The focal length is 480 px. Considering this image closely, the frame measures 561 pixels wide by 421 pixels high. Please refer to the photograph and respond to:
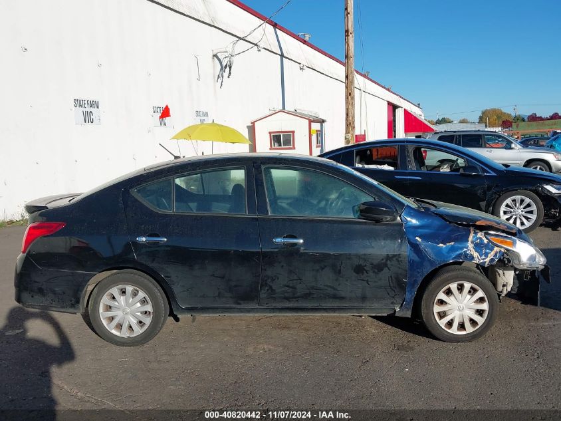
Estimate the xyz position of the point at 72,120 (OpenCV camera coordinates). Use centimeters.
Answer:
(-474, -206, 1100)

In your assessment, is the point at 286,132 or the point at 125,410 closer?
the point at 125,410

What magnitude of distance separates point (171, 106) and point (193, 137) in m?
4.11

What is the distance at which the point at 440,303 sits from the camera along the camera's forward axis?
409cm

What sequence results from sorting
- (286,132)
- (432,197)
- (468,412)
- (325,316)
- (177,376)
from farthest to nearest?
(286,132), (432,197), (325,316), (177,376), (468,412)

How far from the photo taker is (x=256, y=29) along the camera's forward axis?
19.5 metres

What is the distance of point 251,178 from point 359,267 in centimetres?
120

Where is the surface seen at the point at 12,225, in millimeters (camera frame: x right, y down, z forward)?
(-5385, 294, 9707)

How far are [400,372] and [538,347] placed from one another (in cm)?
129

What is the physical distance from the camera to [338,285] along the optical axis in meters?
4.07

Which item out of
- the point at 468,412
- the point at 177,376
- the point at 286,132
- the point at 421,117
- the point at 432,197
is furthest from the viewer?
the point at 421,117

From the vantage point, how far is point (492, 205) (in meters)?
7.82

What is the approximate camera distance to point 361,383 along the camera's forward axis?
353cm

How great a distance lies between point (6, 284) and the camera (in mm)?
6084

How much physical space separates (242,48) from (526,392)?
17022 millimetres

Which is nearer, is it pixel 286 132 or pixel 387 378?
pixel 387 378

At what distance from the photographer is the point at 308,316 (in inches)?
183

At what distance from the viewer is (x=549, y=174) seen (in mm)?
7981

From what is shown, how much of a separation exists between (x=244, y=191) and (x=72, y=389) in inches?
79.2

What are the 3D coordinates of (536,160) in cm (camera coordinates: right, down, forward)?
(813, -159, 1534)

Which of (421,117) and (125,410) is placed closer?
(125,410)

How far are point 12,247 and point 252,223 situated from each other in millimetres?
5697

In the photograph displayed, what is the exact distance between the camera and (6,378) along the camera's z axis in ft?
12.1
